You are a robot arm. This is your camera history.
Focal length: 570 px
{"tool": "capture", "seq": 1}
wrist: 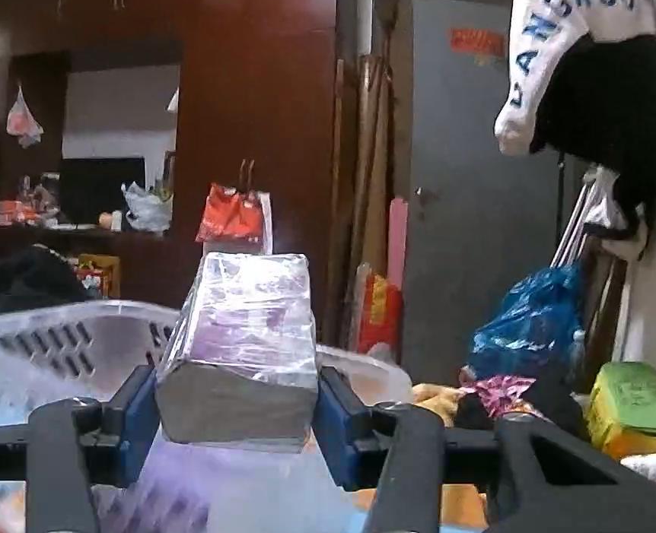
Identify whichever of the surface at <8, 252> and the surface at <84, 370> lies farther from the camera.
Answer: the surface at <8, 252>
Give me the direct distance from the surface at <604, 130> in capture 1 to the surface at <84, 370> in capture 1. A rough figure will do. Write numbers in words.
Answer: one hundred twenty centimetres
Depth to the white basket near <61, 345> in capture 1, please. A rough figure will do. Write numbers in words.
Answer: forty-three centimetres
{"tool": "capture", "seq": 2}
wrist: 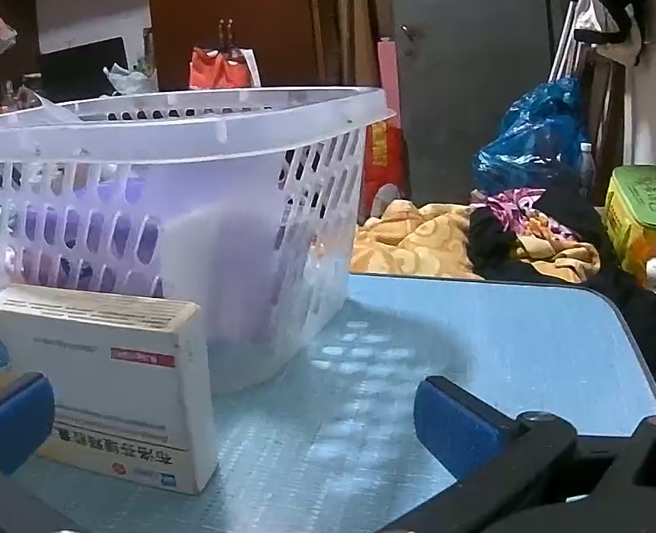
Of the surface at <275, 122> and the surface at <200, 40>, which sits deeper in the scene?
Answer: the surface at <200, 40>
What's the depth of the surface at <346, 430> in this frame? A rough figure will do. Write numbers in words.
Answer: twenty-four centimetres
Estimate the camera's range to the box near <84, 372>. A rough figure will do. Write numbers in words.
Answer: nineteen centimetres
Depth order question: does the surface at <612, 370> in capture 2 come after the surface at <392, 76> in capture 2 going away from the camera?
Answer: no
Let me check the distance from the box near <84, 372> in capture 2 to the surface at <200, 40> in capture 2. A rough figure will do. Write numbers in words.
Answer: two hundred fifty-three centimetres
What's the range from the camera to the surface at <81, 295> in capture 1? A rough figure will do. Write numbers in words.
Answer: one hundred fifty-four centimetres
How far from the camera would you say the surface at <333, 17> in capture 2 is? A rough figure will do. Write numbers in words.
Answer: two hundred fifty-two centimetres
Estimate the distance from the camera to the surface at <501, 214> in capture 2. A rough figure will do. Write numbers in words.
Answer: one hundred twenty-seven centimetres
